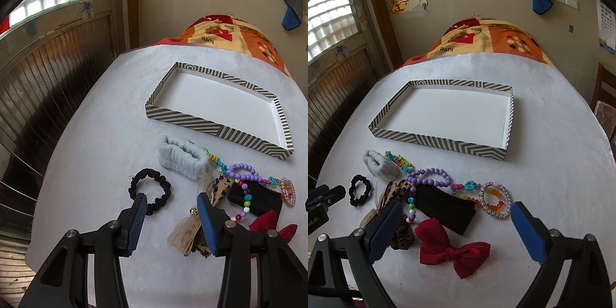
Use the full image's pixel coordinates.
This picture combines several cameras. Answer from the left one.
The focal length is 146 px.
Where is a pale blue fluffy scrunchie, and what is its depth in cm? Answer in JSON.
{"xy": [183, 156], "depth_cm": 20.3}
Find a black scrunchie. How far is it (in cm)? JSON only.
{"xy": [151, 189], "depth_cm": 22.0}
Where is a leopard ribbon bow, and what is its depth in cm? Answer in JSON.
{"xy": [191, 233], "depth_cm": 16.6}
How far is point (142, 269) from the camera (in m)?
0.160
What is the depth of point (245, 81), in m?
0.350
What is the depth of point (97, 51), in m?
0.414
